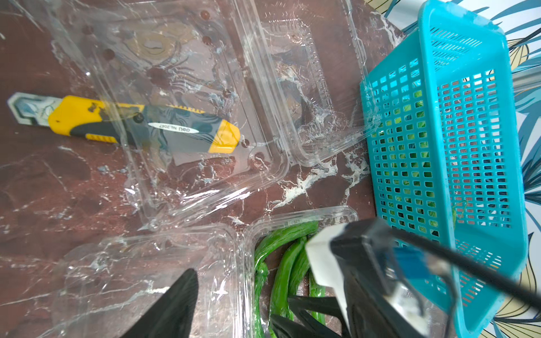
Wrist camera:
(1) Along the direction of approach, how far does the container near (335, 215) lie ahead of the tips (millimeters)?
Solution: About 147 millimeters.
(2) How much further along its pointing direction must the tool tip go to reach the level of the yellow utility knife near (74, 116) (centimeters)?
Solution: About 7.5 centimeters.
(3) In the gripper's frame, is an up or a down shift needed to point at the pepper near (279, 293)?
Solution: Down.
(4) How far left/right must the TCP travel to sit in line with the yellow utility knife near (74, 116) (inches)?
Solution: Left: 5.5 inches.
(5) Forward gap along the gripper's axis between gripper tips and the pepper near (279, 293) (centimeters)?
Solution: About 6.6 centimeters.
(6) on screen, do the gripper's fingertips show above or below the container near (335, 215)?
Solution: Below.
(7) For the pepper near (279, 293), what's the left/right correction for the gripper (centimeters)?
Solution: Right: 1.0 centimeters.
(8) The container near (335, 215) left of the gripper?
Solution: No.
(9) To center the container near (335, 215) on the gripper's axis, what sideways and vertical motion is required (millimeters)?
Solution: Right: 92 millimeters; down: 87 millimeters.
